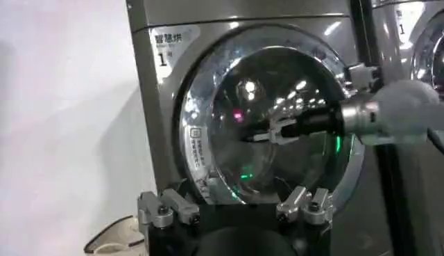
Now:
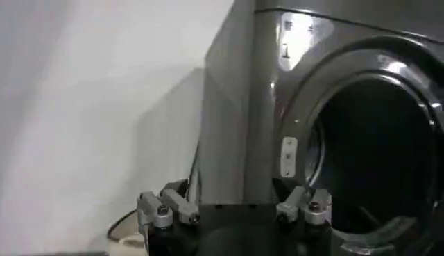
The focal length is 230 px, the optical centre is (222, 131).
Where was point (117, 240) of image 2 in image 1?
[92, 252]
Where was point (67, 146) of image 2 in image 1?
[39, 182]
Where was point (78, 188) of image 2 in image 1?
[59, 218]
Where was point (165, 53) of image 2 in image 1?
[108, 74]
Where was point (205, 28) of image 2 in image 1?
hidden
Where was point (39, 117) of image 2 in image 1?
[4, 163]
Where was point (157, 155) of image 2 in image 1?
[126, 169]
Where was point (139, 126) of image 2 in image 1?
[102, 147]
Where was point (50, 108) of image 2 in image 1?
[13, 152]
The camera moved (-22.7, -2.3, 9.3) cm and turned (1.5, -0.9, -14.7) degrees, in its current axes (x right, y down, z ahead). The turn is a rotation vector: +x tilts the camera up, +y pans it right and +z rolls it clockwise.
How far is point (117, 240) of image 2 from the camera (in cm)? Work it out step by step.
Match in image 1: (92, 252)
Lens distortion: small
Corrected for the turn = (92, 252) rotated by (-1.5, 0.9, 14.7) degrees = (68, 222)
Parallax in x = 68 - 117 = -49 px
Pixels from centre = 68 - 222 = -154 px
Depth = (focal length * move right - pixels from centre * move ahead) / parallax = (230 * (-22.7) - (-154) * 9.3) / (-49) = (-5221 - (-1432.2)) / (-49) = -3788.8 / (-49) = 77.3 cm
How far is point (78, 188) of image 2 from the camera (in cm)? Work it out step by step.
Match in image 1: (59, 218)
Lens distortion: small
Corrected for the turn = (59, 218) rotated by (-1.5, 0.9, 14.7) degrees = (46, 180)
Parallax in x = 46 - 78 = -32 px
Pixels from centre = 46 - 222 = -176 px
Depth = (focal length * move right - pixels from centre * move ahead) / parallax = (230 * (-22.7) - (-176) * 9.3) / (-32) = (-5221 - (-1636.8)) / (-32) = -3584.2 / (-32) = 112.0 cm
